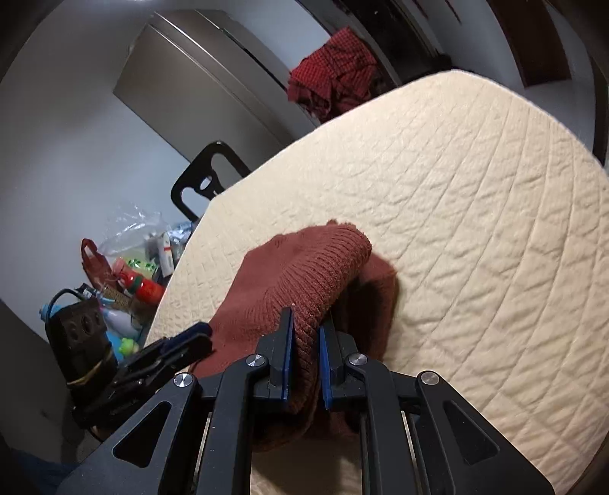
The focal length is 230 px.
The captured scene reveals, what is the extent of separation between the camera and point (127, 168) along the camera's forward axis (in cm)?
94.5

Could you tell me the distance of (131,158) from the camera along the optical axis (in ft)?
3.177

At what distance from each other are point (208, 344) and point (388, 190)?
229mm

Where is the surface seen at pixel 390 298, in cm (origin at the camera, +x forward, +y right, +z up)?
(15.6, 6.3, -2.8)

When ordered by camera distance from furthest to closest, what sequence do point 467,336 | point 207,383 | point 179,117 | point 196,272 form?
point 179,117
point 196,272
point 467,336
point 207,383

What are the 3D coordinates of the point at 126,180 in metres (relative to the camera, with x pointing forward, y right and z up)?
(0.939, -0.921, 0.416)

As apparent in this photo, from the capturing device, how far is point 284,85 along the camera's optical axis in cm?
119.2

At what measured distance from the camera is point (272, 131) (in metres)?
1.049

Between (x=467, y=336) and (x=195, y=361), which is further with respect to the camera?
(x=195, y=361)

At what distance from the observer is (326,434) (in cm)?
12.7

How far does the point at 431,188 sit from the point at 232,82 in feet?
3.622

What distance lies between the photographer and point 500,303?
0.104 m

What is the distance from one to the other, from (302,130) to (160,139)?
2.854 ft

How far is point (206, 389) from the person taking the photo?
0.218ft

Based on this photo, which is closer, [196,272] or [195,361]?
[195,361]

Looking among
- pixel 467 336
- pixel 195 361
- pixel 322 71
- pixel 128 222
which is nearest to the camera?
pixel 467 336

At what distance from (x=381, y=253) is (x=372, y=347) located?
0.277ft

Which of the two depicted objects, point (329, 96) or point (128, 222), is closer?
point (128, 222)

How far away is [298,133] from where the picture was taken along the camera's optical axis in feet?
3.672

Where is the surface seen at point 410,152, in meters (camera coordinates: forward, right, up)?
(0.245, 0.133, 0.130)

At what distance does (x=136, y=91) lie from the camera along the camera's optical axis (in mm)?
850

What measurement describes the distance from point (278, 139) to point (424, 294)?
114.3 centimetres

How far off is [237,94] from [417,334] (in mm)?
1201
